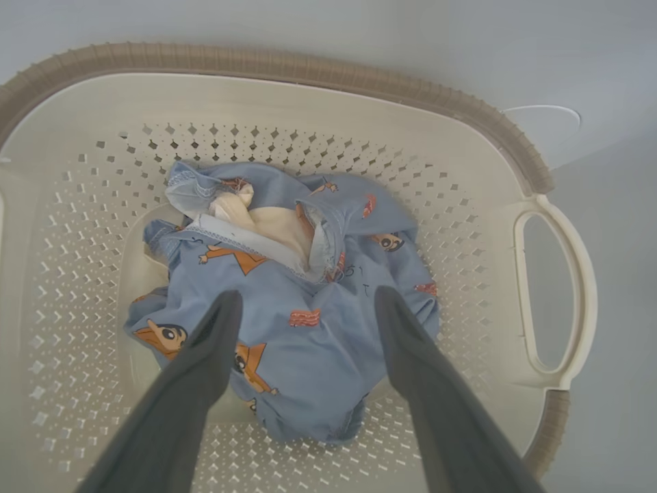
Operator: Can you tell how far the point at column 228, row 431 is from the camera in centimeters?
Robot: 22 centimetres
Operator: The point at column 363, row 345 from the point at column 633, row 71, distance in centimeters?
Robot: 23 centimetres
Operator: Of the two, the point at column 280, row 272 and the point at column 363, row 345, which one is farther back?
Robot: the point at column 363, row 345
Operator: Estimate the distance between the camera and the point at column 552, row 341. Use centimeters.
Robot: 20 centimetres
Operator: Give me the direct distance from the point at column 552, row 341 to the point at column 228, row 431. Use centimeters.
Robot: 21 centimetres
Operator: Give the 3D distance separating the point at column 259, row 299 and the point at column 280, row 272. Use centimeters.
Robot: 2 centimetres
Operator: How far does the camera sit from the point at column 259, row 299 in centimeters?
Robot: 18 centimetres
